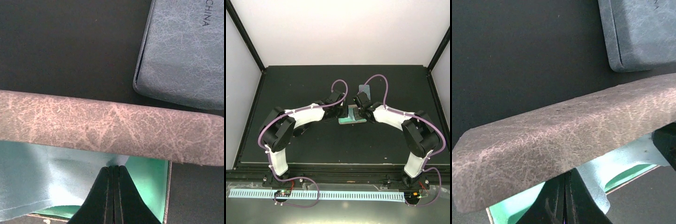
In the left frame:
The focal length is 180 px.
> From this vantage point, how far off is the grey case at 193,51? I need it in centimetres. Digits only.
11.2
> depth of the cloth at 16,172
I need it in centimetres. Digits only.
10.6
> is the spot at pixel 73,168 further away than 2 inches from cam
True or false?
true
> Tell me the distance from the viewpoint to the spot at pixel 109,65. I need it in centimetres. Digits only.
14.7
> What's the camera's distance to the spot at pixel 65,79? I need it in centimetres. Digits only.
14.7
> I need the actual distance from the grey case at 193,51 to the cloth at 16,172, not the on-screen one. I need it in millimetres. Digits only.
129
